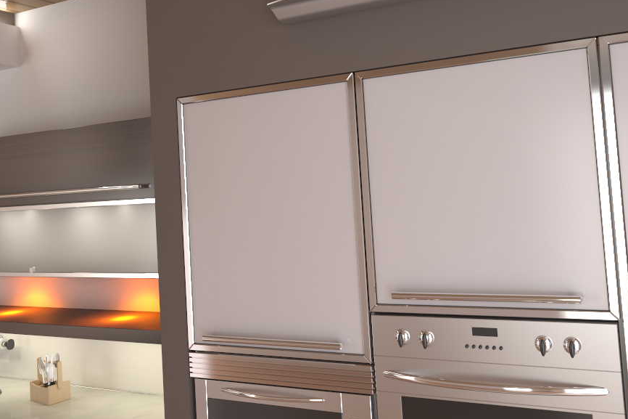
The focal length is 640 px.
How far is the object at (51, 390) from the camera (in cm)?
278.8
